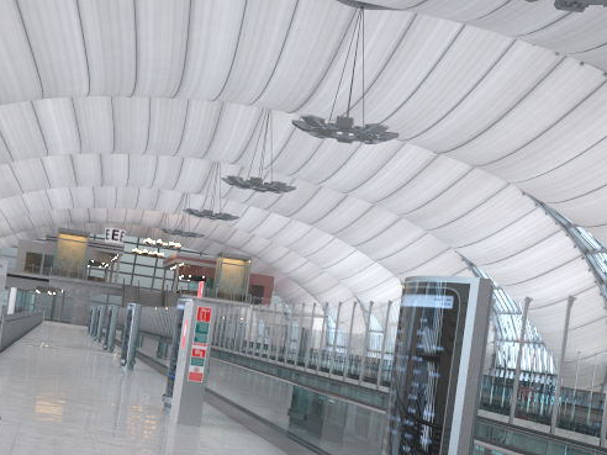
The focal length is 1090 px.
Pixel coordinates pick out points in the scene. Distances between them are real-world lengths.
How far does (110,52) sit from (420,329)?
3982cm

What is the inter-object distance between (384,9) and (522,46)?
19.0 feet

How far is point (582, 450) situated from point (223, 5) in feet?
115

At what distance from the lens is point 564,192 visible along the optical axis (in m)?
51.3

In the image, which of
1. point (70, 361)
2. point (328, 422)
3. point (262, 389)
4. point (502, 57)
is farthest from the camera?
point (502, 57)

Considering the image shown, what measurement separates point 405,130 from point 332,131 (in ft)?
35.3

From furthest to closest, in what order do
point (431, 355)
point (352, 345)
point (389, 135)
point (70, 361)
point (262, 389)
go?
1. point (389, 135)
2. point (70, 361)
3. point (352, 345)
4. point (262, 389)
5. point (431, 355)

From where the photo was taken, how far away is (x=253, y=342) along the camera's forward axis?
26.5m

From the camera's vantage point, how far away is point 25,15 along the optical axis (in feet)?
136

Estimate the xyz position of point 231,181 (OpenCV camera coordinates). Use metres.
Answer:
(-3.82, -2.38, 58.20)

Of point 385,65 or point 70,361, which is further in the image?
point 385,65

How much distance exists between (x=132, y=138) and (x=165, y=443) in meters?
52.2

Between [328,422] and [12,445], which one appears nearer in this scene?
[12,445]

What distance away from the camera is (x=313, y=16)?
4272cm

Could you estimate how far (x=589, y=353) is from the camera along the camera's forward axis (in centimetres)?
982

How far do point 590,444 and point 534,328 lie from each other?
222 centimetres

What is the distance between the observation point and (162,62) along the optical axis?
148ft

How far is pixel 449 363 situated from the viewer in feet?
18.4

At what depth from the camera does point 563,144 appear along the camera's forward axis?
47881 mm

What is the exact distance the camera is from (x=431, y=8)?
34.1 meters

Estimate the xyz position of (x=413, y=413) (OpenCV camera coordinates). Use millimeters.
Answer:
(589, 992, 5773)

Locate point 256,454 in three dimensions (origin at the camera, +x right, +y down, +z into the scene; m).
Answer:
(-0.58, 2.76, 13.15)

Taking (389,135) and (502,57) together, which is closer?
(389,135)
